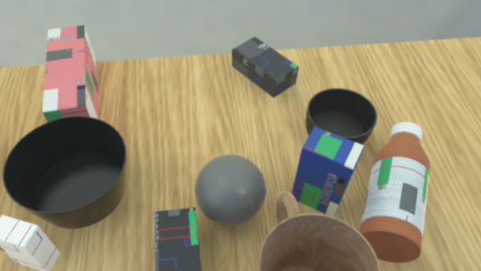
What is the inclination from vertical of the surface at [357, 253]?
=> ~3°
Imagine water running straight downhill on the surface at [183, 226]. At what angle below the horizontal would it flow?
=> ~0°
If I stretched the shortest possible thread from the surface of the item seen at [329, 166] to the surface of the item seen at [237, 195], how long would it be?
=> ~3 centimeters
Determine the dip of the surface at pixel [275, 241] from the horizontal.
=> ~87°
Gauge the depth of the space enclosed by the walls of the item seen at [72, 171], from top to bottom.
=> ~5 centimeters
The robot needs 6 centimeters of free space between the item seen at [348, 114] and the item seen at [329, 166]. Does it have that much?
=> No
